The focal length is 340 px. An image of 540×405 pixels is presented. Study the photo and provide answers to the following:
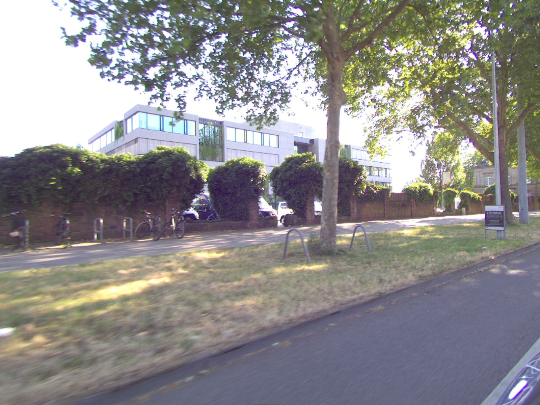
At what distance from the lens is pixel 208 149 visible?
184 ft

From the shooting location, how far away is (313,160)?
247 ft

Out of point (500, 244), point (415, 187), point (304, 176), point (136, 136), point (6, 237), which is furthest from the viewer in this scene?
point (136, 136)

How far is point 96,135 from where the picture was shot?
65529mm

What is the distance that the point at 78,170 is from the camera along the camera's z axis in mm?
12565

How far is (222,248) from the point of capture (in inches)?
387

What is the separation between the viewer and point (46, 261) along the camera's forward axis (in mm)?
8064

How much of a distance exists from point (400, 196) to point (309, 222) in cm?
2327

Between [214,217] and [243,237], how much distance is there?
22.9 ft

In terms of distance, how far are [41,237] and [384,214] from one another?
77.1ft

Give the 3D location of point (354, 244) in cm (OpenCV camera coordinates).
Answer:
(270, 129, 1077)

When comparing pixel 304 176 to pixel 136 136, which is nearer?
pixel 304 176

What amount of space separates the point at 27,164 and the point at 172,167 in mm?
5257

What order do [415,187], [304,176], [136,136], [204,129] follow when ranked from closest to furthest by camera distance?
1. [304,176]
2. [415,187]
3. [136,136]
4. [204,129]

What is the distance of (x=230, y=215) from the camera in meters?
17.9

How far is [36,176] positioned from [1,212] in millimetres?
1538

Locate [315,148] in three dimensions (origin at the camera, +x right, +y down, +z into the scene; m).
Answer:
(10.20, -11.55, 74.82)

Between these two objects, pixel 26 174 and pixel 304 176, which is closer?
pixel 26 174

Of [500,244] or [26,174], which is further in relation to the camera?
[26,174]

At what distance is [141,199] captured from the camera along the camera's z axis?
14.2 meters

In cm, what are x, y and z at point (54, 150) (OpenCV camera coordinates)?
(-786, -182, 1213)

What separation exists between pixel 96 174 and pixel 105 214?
5.36ft

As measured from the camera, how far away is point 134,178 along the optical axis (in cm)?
1401
